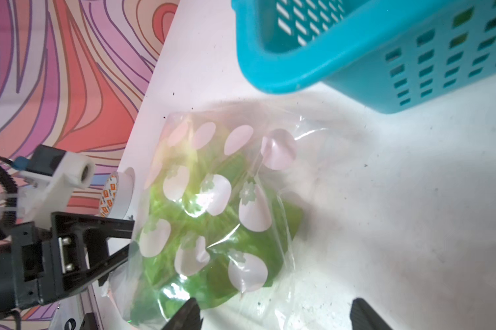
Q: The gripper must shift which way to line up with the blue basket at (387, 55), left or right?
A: right
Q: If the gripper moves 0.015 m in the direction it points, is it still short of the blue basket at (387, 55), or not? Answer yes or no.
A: yes
